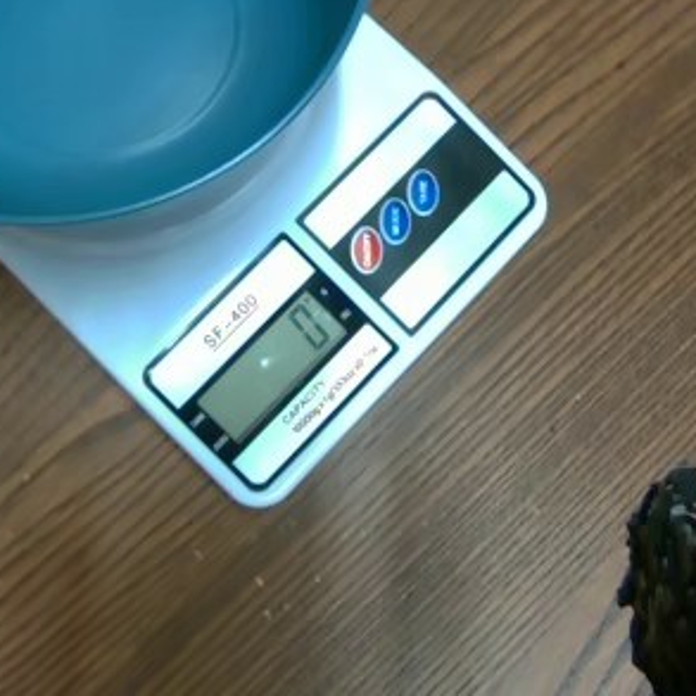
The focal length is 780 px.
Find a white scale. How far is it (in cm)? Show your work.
Location: (255, 312)
Opposite edges: (112, 375), (421, 66)
Size in pixels = √((421 − 112)² + (375 − 66)²) = 437 px
Physical size ≈ 15.0 cm
Depth = focal length × physical size / size in pixels = 780 × 15.0 / 437 = 26.8 cm
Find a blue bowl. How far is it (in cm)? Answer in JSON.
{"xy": [43, 17], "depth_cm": 25.6}
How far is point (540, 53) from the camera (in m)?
0.30
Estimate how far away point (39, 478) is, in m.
0.27
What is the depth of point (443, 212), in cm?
26.7
